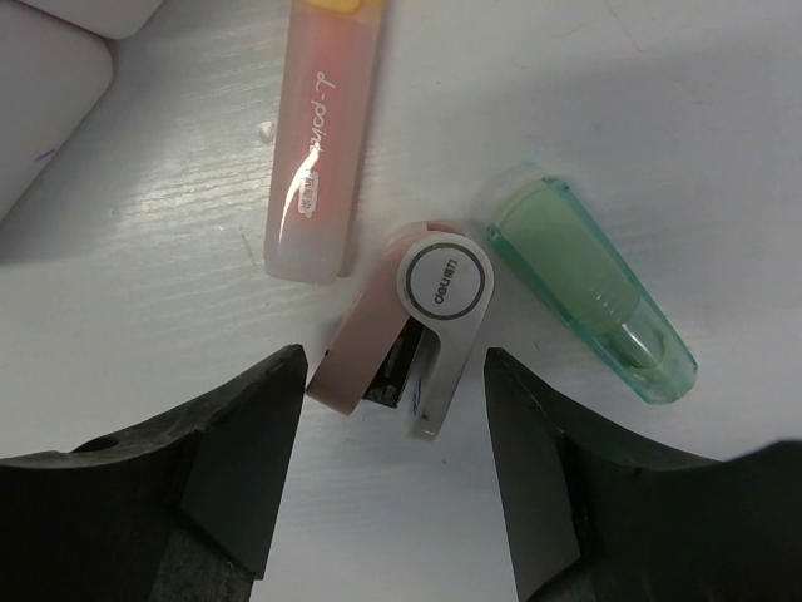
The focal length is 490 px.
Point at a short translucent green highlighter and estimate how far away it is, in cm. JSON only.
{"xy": [541, 231], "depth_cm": 13.9}
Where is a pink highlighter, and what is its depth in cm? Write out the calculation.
Location: (332, 43)
Edges: (278, 133), (361, 143)
Apparent size = sqrt((361 - 278)**2 + (143 - 133)**2) = 84 px
Physical size ~ 2.3 cm
Distance from the camera = focal length * physical size / apparent size = 490 * 2.3 / 84 = 13.4 cm
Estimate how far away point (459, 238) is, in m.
0.128
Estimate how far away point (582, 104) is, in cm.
14.3
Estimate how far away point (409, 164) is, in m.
0.148
